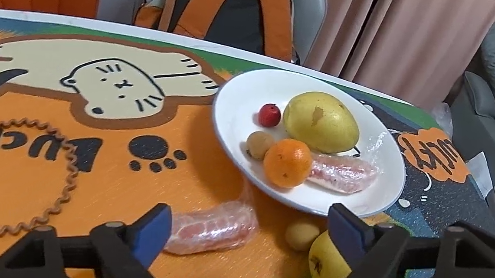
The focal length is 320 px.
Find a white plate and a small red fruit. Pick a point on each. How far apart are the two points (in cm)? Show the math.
White plate: at (238, 102), depth ≈ 32.8 cm
Small red fruit: at (270, 114), depth ≈ 33.7 cm
Offset across the image ≈ 3.5 cm
Depth offset = 33.7 - 32.8 = 0.9 cm
Distance = √(offset across the image² + depth offset²) = √(3.5² + 0.9²) = 3.6 cm
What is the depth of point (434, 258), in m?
0.084
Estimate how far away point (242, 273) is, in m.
0.221
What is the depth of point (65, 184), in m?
0.227
